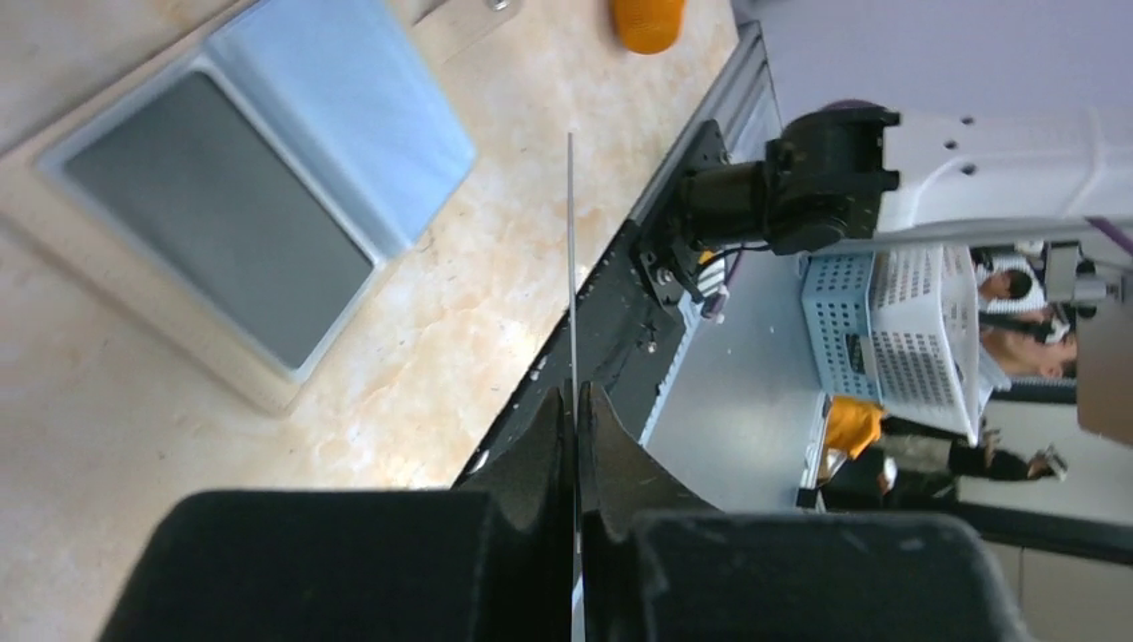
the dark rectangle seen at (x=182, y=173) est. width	5 cm
